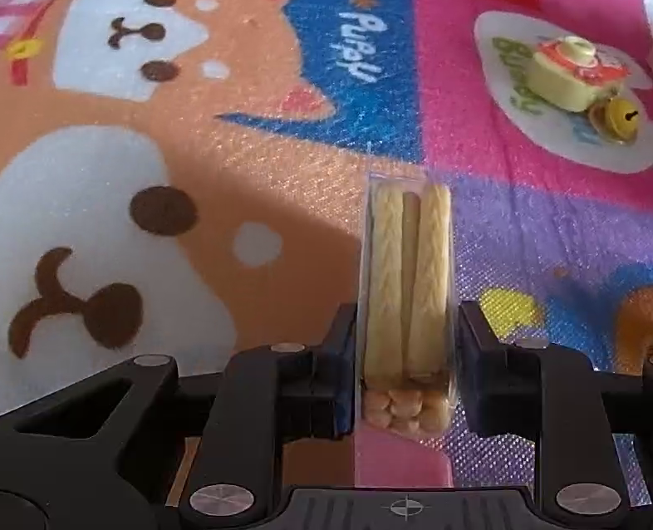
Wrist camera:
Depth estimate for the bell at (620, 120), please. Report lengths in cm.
Around 28.1 centimetres.

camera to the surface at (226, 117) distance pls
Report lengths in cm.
23.4 centimetres.

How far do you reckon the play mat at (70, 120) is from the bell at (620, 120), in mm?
roughly 255 millimetres

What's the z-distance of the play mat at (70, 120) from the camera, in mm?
Approximately 218 millimetres.

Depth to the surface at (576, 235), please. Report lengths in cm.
About 23.5 centimetres.

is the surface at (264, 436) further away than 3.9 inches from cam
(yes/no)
no

